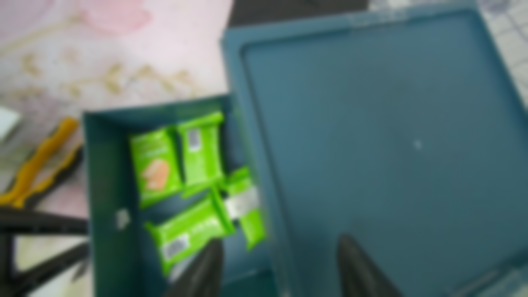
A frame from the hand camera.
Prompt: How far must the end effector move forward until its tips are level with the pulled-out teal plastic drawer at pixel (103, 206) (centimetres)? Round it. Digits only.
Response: 7

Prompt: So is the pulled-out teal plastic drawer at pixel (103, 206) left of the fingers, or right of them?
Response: left

